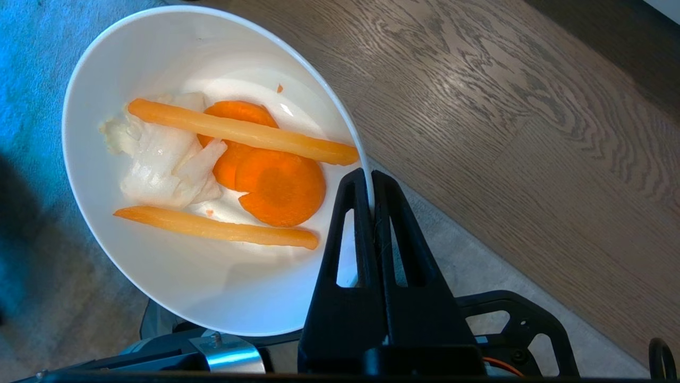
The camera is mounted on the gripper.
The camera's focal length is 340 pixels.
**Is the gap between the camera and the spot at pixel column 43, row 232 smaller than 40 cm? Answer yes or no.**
no

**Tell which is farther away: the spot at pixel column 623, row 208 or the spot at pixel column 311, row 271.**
spot at pixel column 623, row 208

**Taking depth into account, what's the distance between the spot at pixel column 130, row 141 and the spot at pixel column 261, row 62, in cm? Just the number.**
6

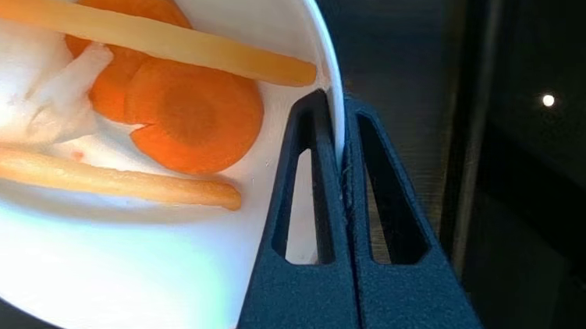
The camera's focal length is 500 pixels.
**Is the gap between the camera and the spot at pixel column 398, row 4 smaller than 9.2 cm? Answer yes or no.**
no

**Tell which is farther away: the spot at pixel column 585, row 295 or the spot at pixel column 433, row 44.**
spot at pixel column 585, row 295

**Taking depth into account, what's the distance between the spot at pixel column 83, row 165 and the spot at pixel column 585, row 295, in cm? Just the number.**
19

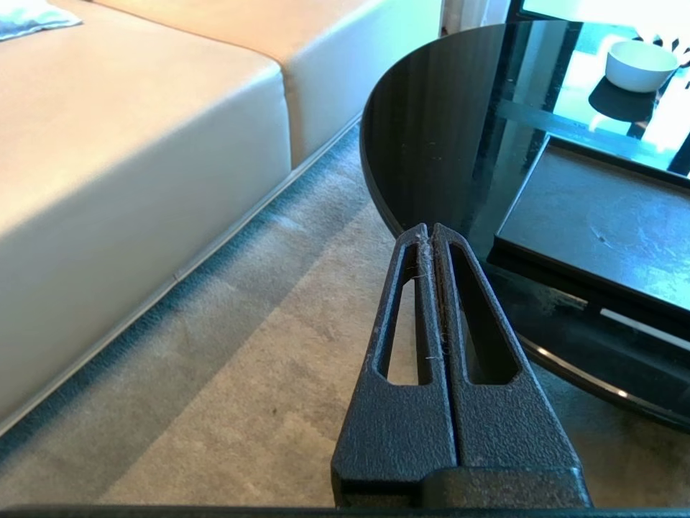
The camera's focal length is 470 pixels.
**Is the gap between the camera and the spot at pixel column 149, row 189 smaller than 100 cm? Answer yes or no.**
yes

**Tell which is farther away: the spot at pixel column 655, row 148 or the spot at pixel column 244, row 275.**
spot at pixel column 244, row 275

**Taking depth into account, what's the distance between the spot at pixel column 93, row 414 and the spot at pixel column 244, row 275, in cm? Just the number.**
39

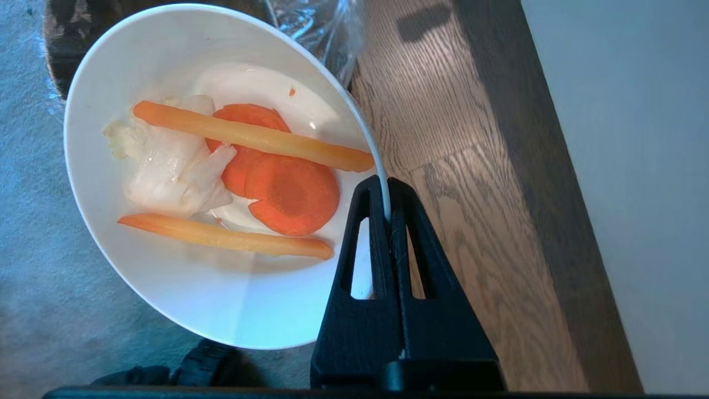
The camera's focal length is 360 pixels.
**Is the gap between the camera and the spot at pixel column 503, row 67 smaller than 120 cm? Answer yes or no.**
yes

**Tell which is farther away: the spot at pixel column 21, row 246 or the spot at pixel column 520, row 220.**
spot at pixel column 21, row 246

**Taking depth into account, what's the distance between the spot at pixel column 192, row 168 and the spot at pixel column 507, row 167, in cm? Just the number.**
52

